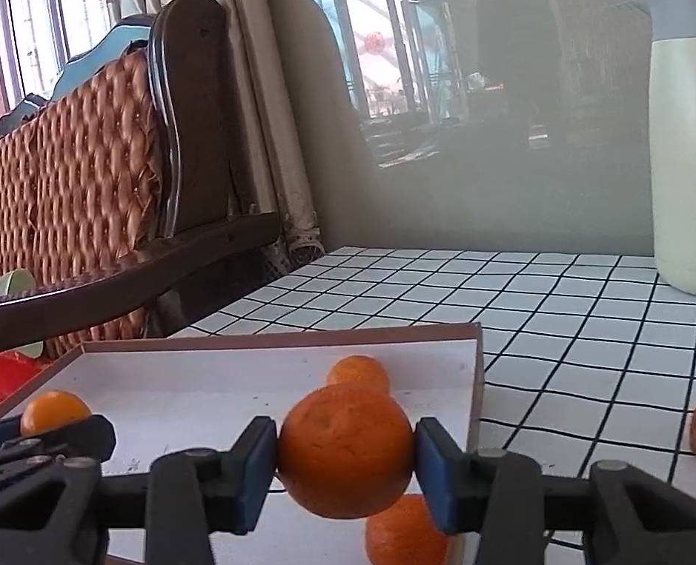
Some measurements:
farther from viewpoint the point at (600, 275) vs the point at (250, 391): the point at (600, 275)
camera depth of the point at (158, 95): 26.7 in
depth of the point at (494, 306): 18.7 in
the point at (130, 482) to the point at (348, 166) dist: 27.5 in
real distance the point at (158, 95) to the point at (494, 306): 20.1 in
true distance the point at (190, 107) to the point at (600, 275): 21.4 in
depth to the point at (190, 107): 27.3 in
